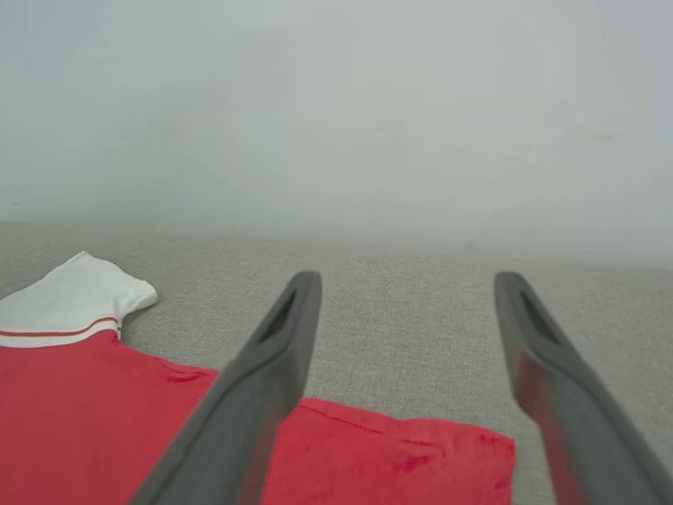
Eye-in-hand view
For this image, determine the depth of the point at (220, 360). Report lengths in meters. A rough figure will do.
0.32 metres
Who's farther from the camera here, the cloth at (52, 443) or the point at (61, 125)?
the point at (61, 125)
depth of the point at (473, 287)
Report lengths in meters. A rough figure will do.
0.36 metres
Estimate the camera's range to the point at (426, 273). Report lengths in meters. A rough figure will do.
0.38 metres
Relative to the camera, is the point at (375, 240) farther off than the point at (220, 347)?
yes
Can you tell how far the point at (129, 23) is from the camera? Report lengths in meters. A rough figure will do.
0.55 metres
Quick check: how far is the point at (129, 23) from the cloth at (52, 443)? Report lengths in meters. A rough figure will do.
0.48 metres
